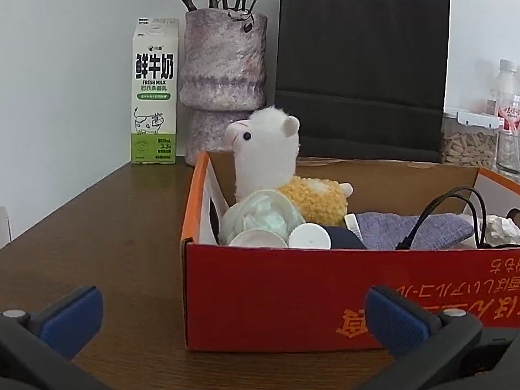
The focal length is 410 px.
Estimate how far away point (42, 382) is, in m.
0.06
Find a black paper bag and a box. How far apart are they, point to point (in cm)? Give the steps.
Black paper bag: at (362, 37), depth ≈ 54.6 cm
Box: at (156, 37), depth ≈ 59.7 cm
Offset across the image ≈ 30.4 cm
Depth offset = 59.7 - 54.6 = 5.1 cm
Straight-line distance = sqrt(offset across the image^2 + depth offset^2) = sqrt(30.4^2 + 5.1^2) = 30.8 cm
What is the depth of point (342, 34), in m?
0.55
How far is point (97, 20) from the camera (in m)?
0.69
